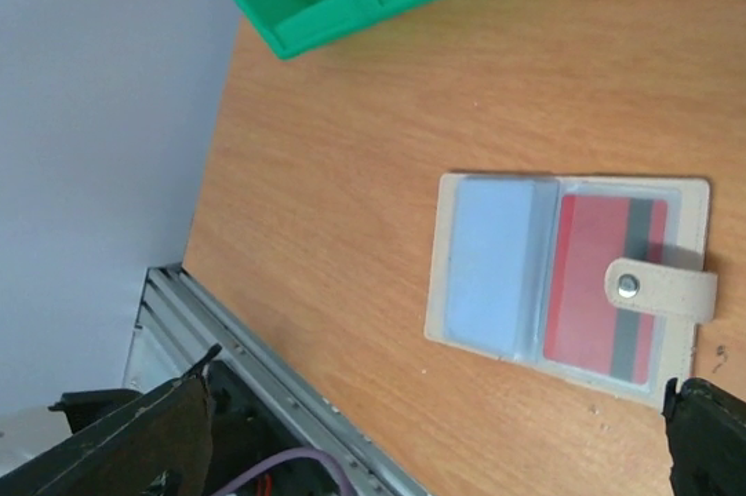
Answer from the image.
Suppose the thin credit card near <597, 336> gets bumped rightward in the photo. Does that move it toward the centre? No
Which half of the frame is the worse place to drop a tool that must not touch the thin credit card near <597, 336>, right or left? Right
